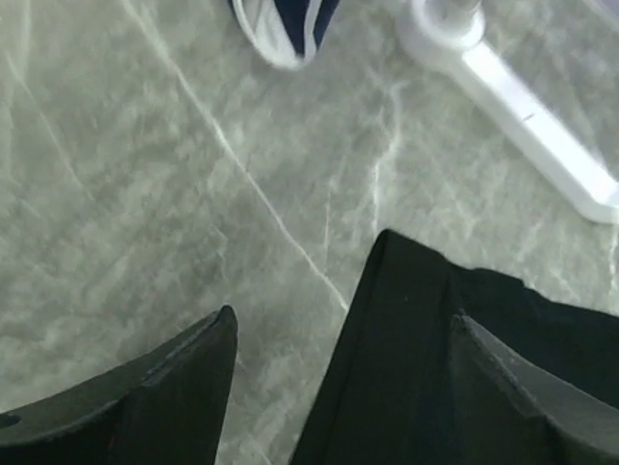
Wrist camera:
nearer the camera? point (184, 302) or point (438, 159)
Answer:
Point (184, 302)
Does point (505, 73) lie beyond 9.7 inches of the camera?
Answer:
Yes
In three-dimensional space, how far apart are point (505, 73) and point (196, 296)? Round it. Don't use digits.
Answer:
Ten inches
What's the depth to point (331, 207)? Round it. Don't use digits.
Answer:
Twelve inches
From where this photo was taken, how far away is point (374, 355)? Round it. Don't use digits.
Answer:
Eleven inches
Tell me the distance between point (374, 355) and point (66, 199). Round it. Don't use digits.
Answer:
Seven inches
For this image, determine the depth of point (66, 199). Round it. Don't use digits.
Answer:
Eleven inches
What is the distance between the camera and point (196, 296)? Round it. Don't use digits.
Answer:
Eleven inches
